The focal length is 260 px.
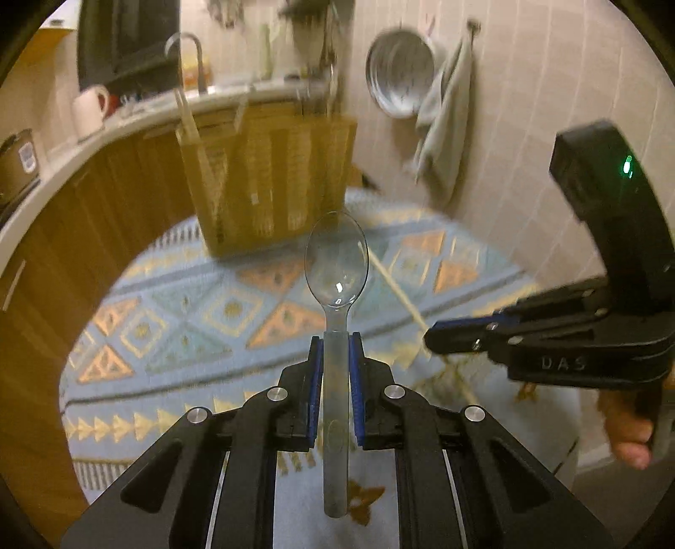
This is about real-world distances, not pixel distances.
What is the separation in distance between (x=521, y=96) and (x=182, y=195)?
1242 mm

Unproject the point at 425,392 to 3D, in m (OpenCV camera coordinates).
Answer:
(0.076, 0.098, 0.202)

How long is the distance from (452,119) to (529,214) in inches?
9.84

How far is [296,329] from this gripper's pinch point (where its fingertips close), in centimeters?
11.0

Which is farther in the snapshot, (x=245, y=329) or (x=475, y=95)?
(x=475, y=95)

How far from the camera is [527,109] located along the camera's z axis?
1.000 ft

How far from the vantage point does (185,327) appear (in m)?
0.217

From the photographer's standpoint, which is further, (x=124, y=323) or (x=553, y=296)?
(x=124, y=323)

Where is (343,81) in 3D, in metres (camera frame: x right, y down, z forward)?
(0.025, -0.825, 0.852)

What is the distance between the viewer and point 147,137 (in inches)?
27.94

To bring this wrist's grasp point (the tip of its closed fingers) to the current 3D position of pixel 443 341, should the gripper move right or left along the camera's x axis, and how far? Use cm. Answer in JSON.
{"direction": "right", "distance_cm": 6.5}

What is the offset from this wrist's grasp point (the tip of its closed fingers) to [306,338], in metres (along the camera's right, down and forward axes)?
(-0.028, 0.018, 0.099)

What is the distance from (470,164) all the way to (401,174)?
0.938 ft

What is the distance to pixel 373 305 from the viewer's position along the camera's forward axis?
0.262 metres

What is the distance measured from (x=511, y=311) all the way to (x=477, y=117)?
19.85 inches

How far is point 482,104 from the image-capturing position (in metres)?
0.392

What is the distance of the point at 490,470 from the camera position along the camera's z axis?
0.145 feet

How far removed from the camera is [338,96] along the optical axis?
3.049 feet

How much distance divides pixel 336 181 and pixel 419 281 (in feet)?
0.498

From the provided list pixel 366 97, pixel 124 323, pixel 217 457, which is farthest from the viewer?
pixel 366 97

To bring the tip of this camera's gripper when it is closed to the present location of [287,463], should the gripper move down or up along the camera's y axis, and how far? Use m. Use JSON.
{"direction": "down", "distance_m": 0.101}

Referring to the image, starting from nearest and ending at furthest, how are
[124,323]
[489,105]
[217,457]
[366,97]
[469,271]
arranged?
1. [217,457]
2. [124,323]
3. [469,271]
4. [489,105]
5. [366,97]

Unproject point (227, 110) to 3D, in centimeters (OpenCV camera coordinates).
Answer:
(-43.8, -67.0, 80.3)

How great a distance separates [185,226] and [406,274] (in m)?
0.302

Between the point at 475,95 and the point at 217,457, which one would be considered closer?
the point at 217,457

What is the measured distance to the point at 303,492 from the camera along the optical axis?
0.458 ft

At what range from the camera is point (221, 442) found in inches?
2.54
